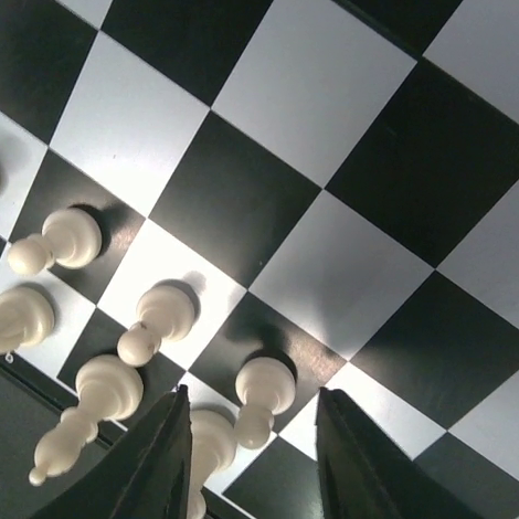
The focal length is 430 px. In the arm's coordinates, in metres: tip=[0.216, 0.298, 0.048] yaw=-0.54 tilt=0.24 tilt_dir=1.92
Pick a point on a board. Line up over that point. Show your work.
Board: at (361, 172)
Going straight down, the gripper lands at: (257, 399)
Offset right in the image ≈ 0.021 m
Offset up in the image ≈ 0.051 m
Image right, in the arm's axes = (cos(yaw), sin(yaw)) = (cos(-0.54), sin(-0.54)) = (0.858, -0.514)
Image up, in the arm's axes = (-sin(yaw), cos(yaw)) = (0.514, 0.858)
Move = offset right × image right + offset up × image up = 0.021 × (0.858, -0.514) + 0.051 × (0.514, 0.858) = (0.044, 0.033) m
Target = tip + move = (0.216, 0.298) + (0.044, 0.033) = (0.260, 0.331) m
Distance to move = √(0.044² + 0.033²) = 0.055 m
Already lined up (within 0.02 m)? 0.055 ≥ 0.02, so no
